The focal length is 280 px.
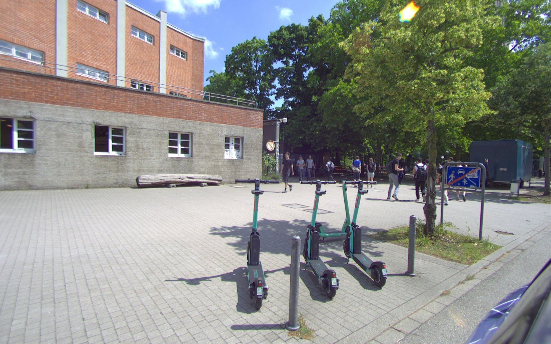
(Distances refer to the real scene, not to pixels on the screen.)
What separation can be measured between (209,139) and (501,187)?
60.1ft

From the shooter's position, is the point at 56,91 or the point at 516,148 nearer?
the point at 56,91

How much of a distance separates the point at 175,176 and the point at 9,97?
246 inches

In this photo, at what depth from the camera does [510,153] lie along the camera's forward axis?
57.7 feet

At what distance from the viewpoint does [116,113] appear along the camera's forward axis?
1189 cm

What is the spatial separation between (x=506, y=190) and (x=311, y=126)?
1444 centimetres

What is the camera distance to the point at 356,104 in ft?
21.1

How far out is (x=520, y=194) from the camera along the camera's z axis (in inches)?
579

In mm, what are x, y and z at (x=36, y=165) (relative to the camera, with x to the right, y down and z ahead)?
(-8552, -116, 10333)

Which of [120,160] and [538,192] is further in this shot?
[538,192]

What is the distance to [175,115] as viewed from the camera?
1342cm

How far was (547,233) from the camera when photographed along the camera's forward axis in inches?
266

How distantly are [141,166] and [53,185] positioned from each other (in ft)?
10.3

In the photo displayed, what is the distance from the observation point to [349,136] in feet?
87.1

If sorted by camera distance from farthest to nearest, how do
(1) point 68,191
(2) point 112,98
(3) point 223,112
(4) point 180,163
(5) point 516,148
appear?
(5) point 516,148 → (3) point 223,112 → (4) point 180,163 → (2) point 112,98 → (1) point 68,191

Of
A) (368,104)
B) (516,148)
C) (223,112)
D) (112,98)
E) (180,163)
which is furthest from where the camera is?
(516,148)

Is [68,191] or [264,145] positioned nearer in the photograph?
[68,191]

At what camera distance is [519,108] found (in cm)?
1367

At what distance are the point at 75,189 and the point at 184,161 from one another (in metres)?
4.48

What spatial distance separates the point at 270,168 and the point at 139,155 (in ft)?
24.7

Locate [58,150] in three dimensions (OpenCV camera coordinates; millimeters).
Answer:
(-8016, -650, 10730)

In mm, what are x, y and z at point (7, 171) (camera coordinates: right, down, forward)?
(-9138, 85, 9859)

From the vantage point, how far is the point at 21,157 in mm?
10052
